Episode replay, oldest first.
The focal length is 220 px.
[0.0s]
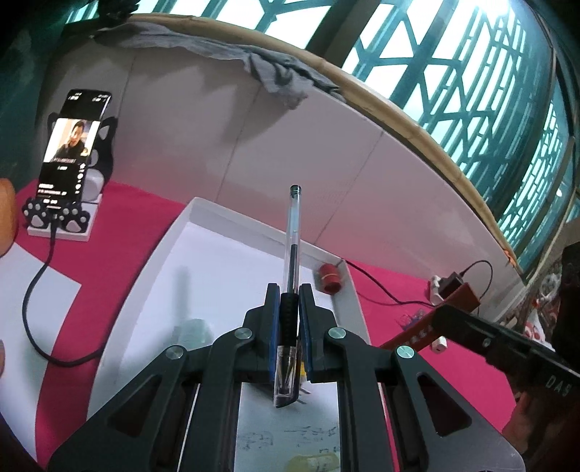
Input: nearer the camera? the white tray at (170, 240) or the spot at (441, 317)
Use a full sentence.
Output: Comparing the white tray at (170, 240) with the spot at (441, 317), the nearer to the camera is the spot at (441, 317).
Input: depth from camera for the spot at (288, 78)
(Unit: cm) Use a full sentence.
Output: From the viewpoint of this photo, the spot at (288, 78) is 23.1 cm away.
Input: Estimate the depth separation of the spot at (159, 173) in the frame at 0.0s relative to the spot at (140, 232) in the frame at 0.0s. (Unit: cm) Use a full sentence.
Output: The distance from the camera to the spot at (159, 173) in the frame at 0.0s minus the distance to the spot at (140, 232) in the frame at 0.0s comes out to 4.7 cm.
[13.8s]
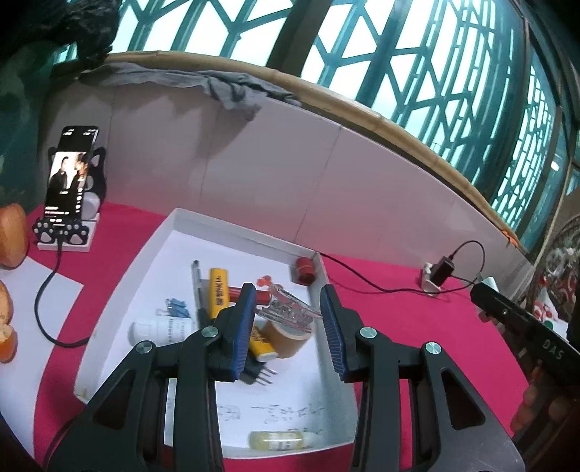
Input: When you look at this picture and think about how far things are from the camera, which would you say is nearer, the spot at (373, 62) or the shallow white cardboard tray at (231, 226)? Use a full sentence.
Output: Checking the spot at (373, 62) against the shallow white cardboard tray at (231, 226), the one with less depth is the shallow white cardboard tray at (231, 226).
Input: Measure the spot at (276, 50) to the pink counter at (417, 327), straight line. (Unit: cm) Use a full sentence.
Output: The direct distance between the spot at (276, 50) and the pink counter at (417, 327) works out to 63.0 cm.
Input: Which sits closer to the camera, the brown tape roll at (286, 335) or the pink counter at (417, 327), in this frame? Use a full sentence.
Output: Of the brown tape roll at (286, 335) and the pink counter at (417, 327), the one in front from the camera's view is the brown tape roll.
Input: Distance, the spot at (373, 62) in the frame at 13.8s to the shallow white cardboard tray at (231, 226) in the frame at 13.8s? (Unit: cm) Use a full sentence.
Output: The shallow white cardboard tray at (231, 226) in the frame at 13.8s lies at a distance from the spot at (373, 62) in the frame at 13.8s of about 52.5 cm.
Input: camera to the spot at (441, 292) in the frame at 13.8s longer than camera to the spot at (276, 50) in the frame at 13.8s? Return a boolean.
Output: True
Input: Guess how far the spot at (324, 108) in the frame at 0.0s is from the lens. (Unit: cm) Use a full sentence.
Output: As far as I can tell, the spot at (324, 108) in the frame at 0.0s is 27.4 cm from the camera.
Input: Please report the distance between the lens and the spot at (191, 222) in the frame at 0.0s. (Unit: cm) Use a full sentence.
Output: The spot at (191, 222) in the frame at 0.0s has a depth from the camera of 30.0 cm.
